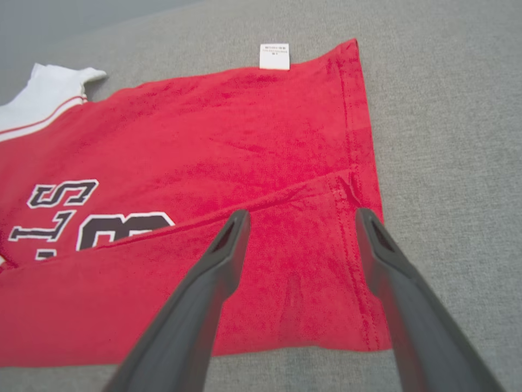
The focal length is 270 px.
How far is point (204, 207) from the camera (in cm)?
19.3
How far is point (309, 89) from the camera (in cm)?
22.2
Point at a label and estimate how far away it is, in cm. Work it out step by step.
Position in the image: (274, 56)
Opposite edges: (259, 56), (289, 56)
Span in the image = 289 - 259 = 30 px
Real span ≈ 2.6 cm
Distance from the camera = focal length · real span / span in the image = 270 · 2.6 / 30 = 23.4 cm
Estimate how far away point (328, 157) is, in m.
0.193
